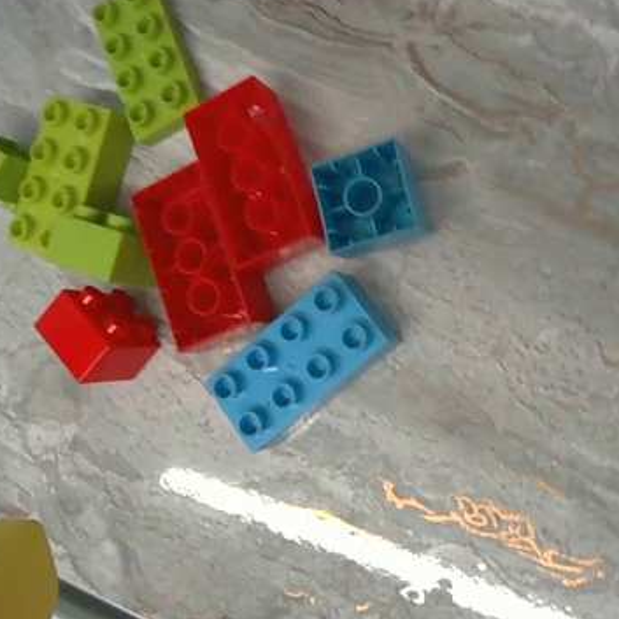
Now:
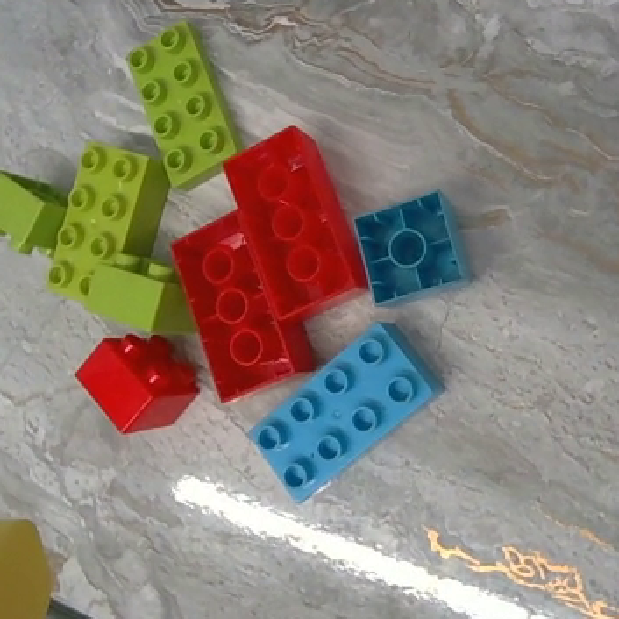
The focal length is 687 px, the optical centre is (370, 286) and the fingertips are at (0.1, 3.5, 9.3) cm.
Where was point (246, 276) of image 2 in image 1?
[204, 226]
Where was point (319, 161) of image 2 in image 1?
[280, 113]
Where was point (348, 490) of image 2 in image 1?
[305, 442]
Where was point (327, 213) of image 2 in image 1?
[285, 164]
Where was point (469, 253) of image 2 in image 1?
[427, 204]
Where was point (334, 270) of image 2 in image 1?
[291, 220]
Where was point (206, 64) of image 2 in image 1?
[169, 18]
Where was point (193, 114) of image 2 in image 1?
[156, 68]
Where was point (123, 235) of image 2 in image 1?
[85, 189]
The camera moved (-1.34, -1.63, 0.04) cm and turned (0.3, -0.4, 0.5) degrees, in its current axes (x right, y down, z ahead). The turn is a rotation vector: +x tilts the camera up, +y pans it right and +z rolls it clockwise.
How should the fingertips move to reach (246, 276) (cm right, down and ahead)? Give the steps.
In image 1: (204, 226)
Lens distortion: small
With the camera's turn undone = (204, 226) rotated by (-0.3, 0.4, -0.5) degrees = (209, 231)
Parallax in y = 231 − 276 = -45 px
Pixels from centre = 231 − 286 = -55 px
Depth = (focal length × move down − pixels from centre × move ahead) ÷ parallax = (687 × (-1.63) − (-55) × 0.04) ÷ (-45) = (-1119.81 − (-2.2)) ÷ (-45) = -1117.61 ÷ (-45) = 24.8 cm
Right of the camera = (x − centre x) × depth ÷ focal length = (246 − 370) × 24.8 ÷ 687 = -4.5 cm
Down from the camera = (y − centre y) × depth ÷ focal length = (276 − 286) × 24.8 ÷ 687 = -0.4 cm
From the fingertips = (right, down, depth) − fingertips = (-4.5, -0.4, 24.8) − (0.1, 3.5, 9.3) = (-4.6, -3.9, 15.5) cm
Is that point where the fingertips would close? no
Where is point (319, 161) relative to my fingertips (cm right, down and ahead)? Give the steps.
In image 1: (280, 113)
Lens distortion: small
With the camera's turn undone = (280, 113) rotated by (-0.3, 0.4, -0.5) degrees = (284, 118)
Parallax in y = 118 − 161 = -43 px
Pixels from centre = 118 − 286 = -168 px
Depth = (focal length × move down − pixels from centre × move ahead) ÷ parallax = (687 × (-1.63) − (-168) × 0.04) ÷ (-43) = (-1119.81 − (-6.72)) ÷ (-43) = -1113.09 ÷ (-43) = 25.9 cm
Right of the camera = (x − centre x) × depth ÷ focal length = (319 − 370) × 25.9 ÷ 687 = -1.9 cm
Down from the camera = (y − centre y) × depth ÷ focal length = (161 − 286) × 25.9 ÷ 687 = -4.7 cm
From the fingertips = (right, down, depth) − fingertips = (-1.9, -4.7, 25.9) − (0.1, 3.5, 9.3) = (-2.0, -8.2, 16.6) cm
Is that point where the fingertips would close? no
